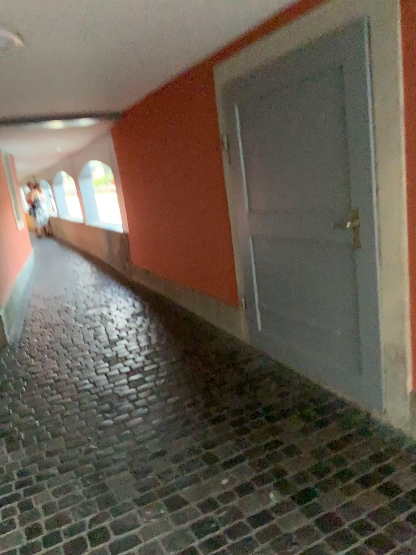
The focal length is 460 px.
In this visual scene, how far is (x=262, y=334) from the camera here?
3.28 meters

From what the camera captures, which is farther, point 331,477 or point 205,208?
point 205,208

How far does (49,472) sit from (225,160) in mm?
2244

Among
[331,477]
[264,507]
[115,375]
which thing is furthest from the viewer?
[115,375]

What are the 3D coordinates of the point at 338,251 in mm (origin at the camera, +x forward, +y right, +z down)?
(2416, 690, -105)

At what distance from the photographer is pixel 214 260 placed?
150 inches

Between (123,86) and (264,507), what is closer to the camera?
(264,507)

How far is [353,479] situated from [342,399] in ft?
2.14

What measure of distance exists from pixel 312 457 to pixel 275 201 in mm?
1478

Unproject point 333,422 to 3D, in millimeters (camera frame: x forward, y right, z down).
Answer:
(2418, 668, 797)

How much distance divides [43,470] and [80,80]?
2577 mm

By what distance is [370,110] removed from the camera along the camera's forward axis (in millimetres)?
2014

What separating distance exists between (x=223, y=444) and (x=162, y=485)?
396 mm

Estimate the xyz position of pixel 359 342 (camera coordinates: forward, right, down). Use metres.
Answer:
(2.40, 0.80, 0.37)

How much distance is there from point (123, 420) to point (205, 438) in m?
0.55

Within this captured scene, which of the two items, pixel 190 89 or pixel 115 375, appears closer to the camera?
pixel 115 375

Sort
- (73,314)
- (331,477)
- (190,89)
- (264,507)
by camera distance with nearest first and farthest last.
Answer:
(264,507) → (331,477) → (190,89) → (73,314)

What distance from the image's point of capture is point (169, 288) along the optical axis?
4.97 m

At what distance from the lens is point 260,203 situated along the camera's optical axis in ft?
9.84

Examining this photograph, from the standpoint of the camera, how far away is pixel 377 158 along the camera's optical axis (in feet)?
6.75

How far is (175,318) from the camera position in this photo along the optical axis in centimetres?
435

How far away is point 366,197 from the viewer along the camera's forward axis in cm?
213

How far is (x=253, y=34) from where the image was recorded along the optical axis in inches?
106
